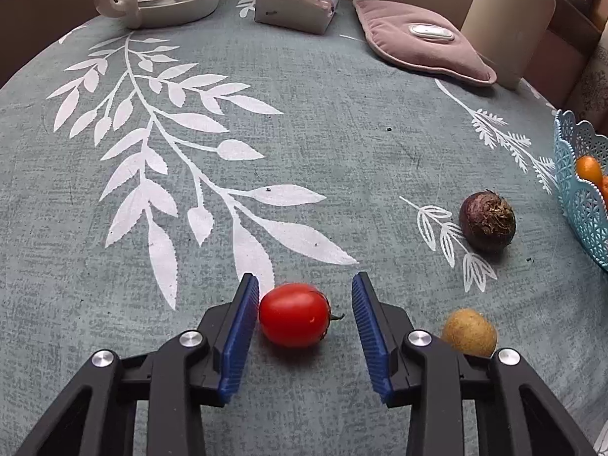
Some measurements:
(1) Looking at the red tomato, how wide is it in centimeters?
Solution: roughly 2.7 cm
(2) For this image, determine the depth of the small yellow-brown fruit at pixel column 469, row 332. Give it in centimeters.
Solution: roughly 10.8 cm
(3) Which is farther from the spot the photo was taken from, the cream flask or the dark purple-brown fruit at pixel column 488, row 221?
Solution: the cream flask
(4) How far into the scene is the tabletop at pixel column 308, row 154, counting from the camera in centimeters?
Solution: roughly 19.2 cm
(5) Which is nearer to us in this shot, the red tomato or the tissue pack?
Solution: the red tomato
